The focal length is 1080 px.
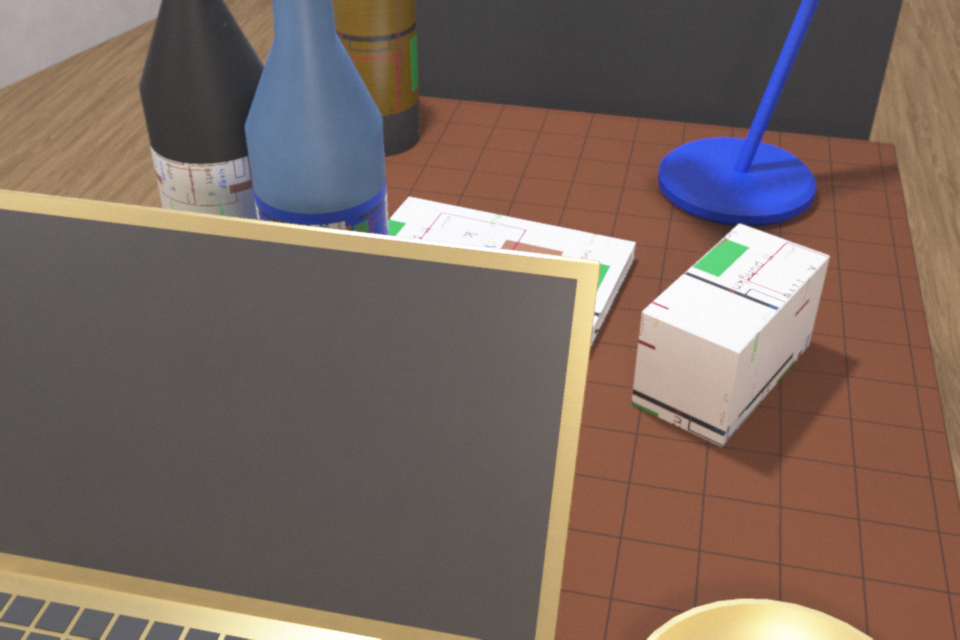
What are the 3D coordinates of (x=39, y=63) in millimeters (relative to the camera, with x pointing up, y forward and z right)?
(728, 3056, -1250)

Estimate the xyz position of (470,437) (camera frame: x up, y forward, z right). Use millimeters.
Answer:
(-56, 510, -4)

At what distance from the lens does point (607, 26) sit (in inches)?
46.64

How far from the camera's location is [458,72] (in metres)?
1.256

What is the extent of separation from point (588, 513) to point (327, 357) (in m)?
0.191

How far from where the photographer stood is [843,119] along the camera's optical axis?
1188mm

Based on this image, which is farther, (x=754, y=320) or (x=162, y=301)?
(x=754, y=320)

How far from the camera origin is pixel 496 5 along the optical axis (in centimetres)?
119.9

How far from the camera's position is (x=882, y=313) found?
771 millimetres

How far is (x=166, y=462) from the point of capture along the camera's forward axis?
54.1cm

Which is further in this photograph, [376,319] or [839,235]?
[839,235]

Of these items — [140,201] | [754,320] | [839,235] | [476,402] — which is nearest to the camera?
[476,402]

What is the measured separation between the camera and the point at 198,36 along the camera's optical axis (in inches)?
23.83

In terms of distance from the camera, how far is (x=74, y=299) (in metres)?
0.539

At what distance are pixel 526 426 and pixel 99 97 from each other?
8.927ft

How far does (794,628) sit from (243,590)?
27.4 centimetres

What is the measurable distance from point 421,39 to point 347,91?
700mm
